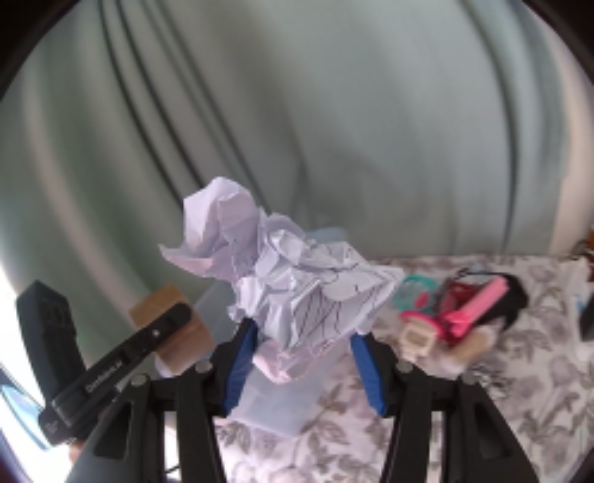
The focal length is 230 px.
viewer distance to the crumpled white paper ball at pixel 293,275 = 10.4cm.
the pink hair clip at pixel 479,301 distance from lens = 22.8cm.
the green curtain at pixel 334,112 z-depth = 28.6cm.
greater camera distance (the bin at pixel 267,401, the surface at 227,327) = The surface at 227,327.
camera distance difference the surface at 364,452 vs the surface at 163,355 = 4.2cm.
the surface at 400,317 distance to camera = 34.5cm.
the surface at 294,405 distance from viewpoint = 24.4cm.
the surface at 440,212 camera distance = 33.3cm.
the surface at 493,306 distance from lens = 22.9cm.
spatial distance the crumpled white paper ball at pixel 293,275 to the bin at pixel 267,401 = 17.4cm.
